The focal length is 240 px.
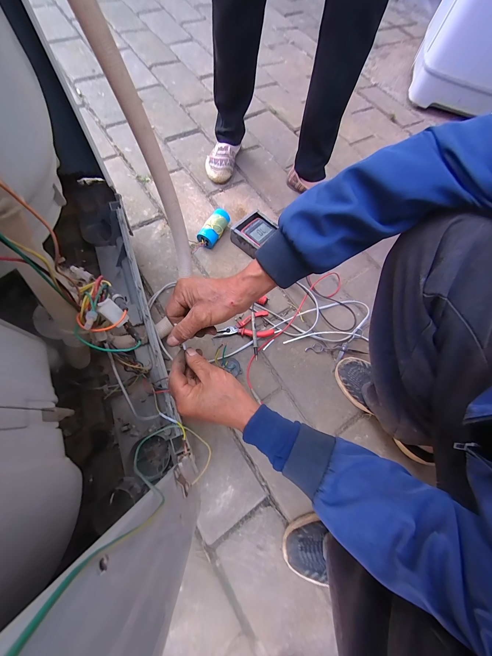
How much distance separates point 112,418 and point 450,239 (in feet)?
1.806

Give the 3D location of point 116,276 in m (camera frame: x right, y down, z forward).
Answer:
(-0.290, -0.115, 0.535)

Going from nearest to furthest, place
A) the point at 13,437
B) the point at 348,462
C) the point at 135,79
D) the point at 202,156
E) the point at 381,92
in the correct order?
the point at 13,437 → the point at 348,462 → the point at 202,156 → the point at 135,79 → the point at 381,92

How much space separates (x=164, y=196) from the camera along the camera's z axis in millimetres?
481

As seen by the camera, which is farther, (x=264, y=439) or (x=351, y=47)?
(x=351, y=47)

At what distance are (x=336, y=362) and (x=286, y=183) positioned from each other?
610 mm

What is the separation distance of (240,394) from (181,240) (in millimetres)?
378

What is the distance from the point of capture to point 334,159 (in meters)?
0.870

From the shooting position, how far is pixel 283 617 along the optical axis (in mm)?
411

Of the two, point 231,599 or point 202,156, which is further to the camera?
point 202,156

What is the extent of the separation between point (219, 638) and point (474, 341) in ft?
1.953

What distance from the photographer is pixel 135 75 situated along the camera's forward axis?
1023 mm

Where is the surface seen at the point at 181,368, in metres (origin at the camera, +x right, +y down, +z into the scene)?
(-0.089, 0.055, 0.325)

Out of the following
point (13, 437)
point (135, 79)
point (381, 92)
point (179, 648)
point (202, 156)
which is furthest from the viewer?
point (381, 92)

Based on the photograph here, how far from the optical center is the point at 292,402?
543 millimetres

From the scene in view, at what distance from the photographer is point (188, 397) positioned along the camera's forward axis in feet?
0.960

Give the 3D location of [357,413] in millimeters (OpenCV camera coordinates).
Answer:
(257, 197, 549)

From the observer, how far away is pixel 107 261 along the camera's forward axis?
0.550m

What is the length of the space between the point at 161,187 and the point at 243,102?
461mm

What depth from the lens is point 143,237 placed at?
0.678 meters

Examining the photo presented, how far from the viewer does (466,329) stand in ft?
0.809

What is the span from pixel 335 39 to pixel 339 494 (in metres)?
0.854
